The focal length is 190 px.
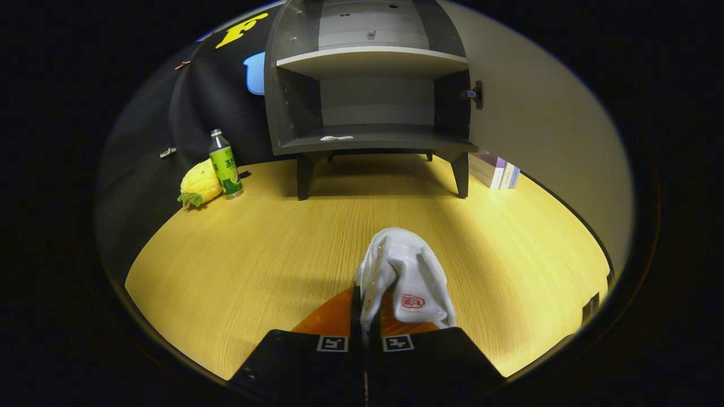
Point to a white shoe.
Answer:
(404, 277)

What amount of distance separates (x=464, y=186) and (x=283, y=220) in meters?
0.353

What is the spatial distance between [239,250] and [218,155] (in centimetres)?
27.6

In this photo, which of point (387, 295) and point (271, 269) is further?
point (271, 269)

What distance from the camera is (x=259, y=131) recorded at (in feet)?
1.817

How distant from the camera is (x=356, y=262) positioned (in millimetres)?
226

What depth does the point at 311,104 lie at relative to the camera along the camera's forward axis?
38.8 centimetres

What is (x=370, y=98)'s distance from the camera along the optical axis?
44.5 centimetres

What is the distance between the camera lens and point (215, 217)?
32.6cm

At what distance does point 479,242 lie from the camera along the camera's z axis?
23.6 centimetres

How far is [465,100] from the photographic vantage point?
25.0 centimetres

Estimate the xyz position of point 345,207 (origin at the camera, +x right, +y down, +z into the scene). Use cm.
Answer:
(-3.8, -0.6, 33.6)

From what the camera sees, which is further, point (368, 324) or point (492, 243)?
point (492, 243)

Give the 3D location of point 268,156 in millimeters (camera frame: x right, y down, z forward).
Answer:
(-382, -243, 622)

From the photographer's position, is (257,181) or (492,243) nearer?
(492,243)

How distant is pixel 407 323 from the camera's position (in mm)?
84

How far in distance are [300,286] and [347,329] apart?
0.138 meters

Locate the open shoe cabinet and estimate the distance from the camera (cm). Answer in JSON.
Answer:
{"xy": [371, 135], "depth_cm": 31.1}
